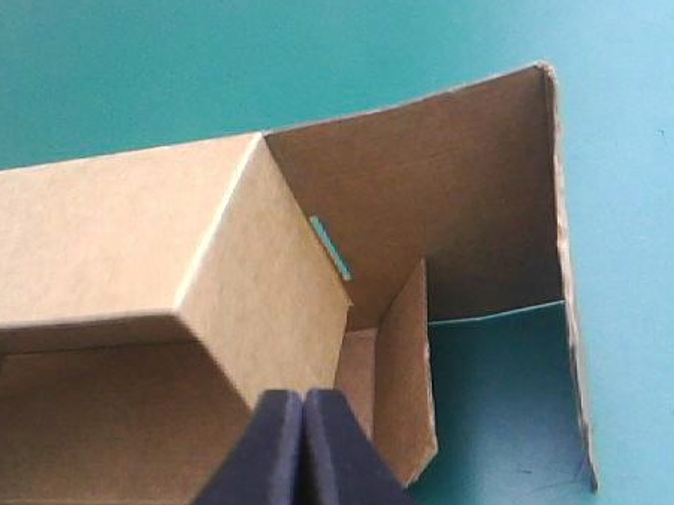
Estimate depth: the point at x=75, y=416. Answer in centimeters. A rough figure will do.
Its depth is about 43 centimeters.
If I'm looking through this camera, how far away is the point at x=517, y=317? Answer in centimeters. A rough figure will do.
It's 41 centimeters away.
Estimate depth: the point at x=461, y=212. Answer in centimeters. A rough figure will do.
Close to 33 centimeters.
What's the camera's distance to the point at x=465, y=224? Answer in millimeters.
It's 341 millimeters away.
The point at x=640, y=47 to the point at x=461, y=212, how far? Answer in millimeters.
approx 236 millimeters
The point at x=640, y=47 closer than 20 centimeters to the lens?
No.
